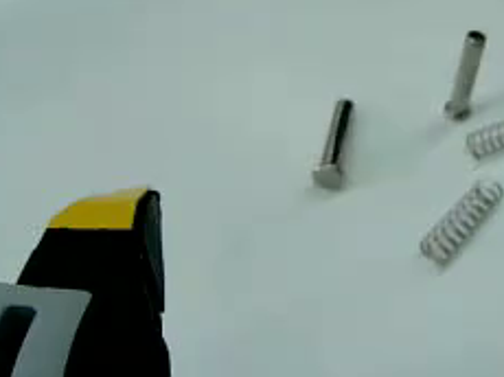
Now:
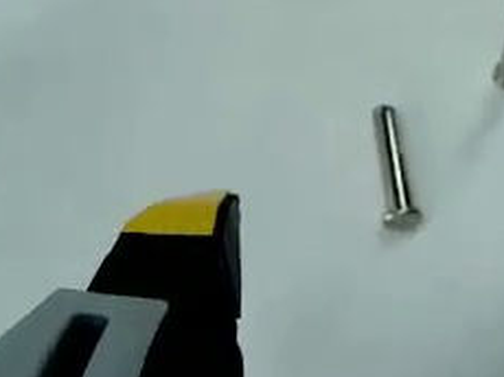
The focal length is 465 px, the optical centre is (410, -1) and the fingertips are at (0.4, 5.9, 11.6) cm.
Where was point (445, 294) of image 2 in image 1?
[342, 246]
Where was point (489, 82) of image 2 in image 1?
[441, 112]
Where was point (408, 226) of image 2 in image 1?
[331, 187]
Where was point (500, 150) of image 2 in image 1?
[431, 159]
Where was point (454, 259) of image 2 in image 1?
[361, 224]
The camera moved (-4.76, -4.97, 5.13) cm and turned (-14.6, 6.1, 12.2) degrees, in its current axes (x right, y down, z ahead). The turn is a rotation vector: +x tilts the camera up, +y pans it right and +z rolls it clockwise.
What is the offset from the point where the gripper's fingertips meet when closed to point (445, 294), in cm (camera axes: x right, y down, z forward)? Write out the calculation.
In image 1: (342, 246)
Lens distortion: too large to triangulate
Depth by eye ≈ 16.1 cm
Right of the camera ≈ 1.4 cm
Down from the camera ≈ 12.0 cm
Offset = (right, down, depth) - fingertips = (1.4, 12.0, 16.1) - (0.4, 5.9, 11.6) = (1.0, 6.1, 4.5) cm
Between the fingers? no
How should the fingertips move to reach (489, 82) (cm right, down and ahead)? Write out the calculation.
In image 1: (441, 112)
Lens distortion: small
Without the rotation = (441, 112) rotated by (14.6, -6.1, -12.2) degrees = (401, -12)
Disparity in y = -12 - 82 = -94 px
Pixels from centre = -12 - (-1) = -11 px
Depth = (focal length · move down - pixels from centre · move ahead) / disparity = (465 · (-4.97) - (-11) · 5.13) / (-94) = (-2311.05 - (-56.43)) / (-94) = -2254.62 / (-94) = 24.0 cm
Right of the camera = (x - centre x) · depth / focal length = (489 - 410) · 24.0 / 465 = 4.1 cm
Down from the camera = (y - centre y) · depth / focal length = (82 - (-1)) · 24.0 / 465 = 4.3 cm
Offset = (right, down, depth) - fingertips = (4.1, 4.3, 24.0) - (0.4, 5.9, 11.6) = (3.7, -1.6, 12.4) cm
Between the fingers? no
